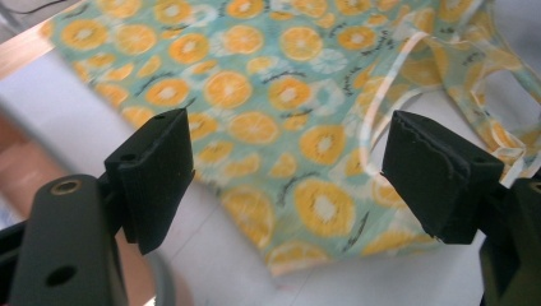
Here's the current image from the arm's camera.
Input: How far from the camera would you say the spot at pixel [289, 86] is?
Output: 298 millimeters
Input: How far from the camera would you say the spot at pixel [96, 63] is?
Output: 314 millimeters
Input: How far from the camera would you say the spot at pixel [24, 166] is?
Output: 252 millimeters
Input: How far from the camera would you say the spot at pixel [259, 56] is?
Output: 321 millimeters
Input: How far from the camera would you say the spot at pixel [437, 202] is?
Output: 81 millimeters
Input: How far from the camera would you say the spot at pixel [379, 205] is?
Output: 202 millimeters
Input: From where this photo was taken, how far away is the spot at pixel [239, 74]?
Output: 307 millimeters
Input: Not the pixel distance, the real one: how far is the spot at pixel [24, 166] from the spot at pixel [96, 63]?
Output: 134 millimeters
